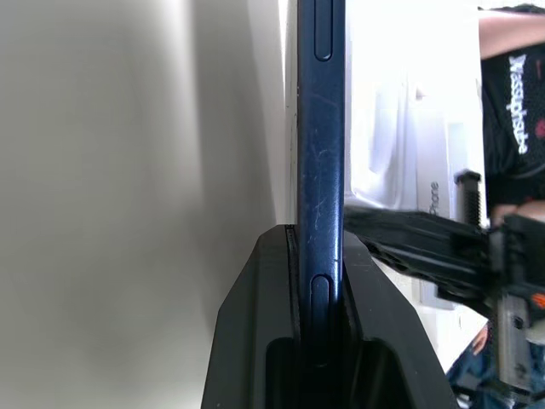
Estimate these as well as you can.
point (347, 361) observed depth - 6.2 cm.
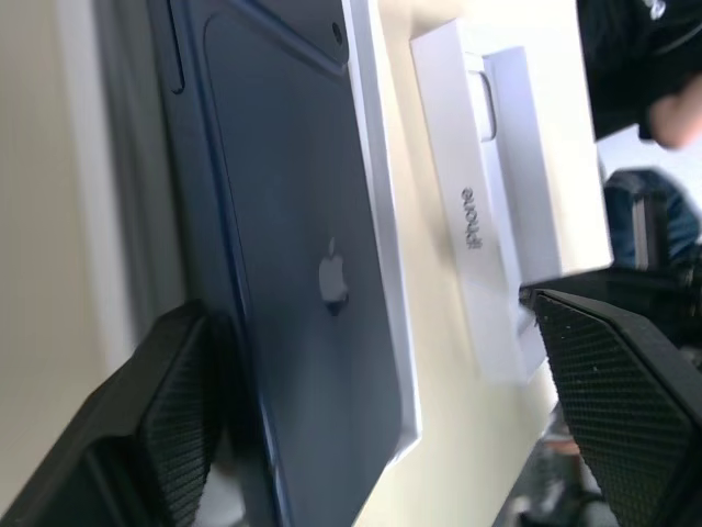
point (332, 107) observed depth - 12.9 cm.
